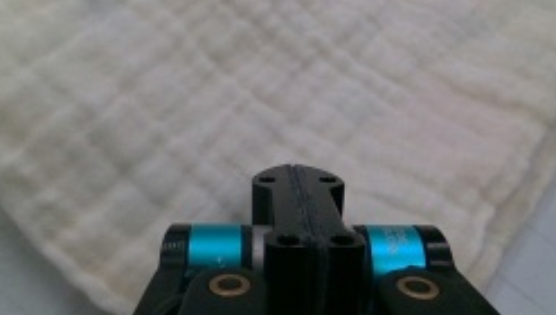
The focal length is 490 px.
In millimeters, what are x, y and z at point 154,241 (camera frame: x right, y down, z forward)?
(-28, 19, 109)

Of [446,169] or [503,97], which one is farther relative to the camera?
[503,97]

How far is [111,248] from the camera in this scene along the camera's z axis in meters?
0.10

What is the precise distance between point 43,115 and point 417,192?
0.323 ft

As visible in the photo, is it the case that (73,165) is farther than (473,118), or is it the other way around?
(473,118)

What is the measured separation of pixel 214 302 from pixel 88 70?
0.08 m

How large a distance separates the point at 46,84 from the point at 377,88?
0.09 meters

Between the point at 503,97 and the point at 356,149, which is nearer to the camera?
the point at 356,149

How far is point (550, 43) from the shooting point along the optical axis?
0.19m

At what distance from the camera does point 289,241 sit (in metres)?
0.08

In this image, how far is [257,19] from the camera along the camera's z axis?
0.15 metres

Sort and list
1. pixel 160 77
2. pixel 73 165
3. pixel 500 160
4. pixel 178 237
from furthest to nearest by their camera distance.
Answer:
pixel 500 160
pixel 160 77
pixel 73 165
pixel 178 237

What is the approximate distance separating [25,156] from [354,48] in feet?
0.33

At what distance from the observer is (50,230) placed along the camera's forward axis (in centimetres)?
10.3

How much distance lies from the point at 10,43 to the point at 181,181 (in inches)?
2.10

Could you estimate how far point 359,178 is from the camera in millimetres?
134

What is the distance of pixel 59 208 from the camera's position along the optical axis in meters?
0.10

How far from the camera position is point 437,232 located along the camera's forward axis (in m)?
0.08

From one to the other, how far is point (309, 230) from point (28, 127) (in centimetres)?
7.1

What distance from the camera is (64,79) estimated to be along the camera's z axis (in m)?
0.12

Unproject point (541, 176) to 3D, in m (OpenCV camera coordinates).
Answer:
(0.080, 0.006, 0.153)

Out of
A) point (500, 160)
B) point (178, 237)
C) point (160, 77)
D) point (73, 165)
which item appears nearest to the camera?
point (178, 237)

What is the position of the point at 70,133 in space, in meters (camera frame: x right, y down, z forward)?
(-0.049, -0.006, 0.113)
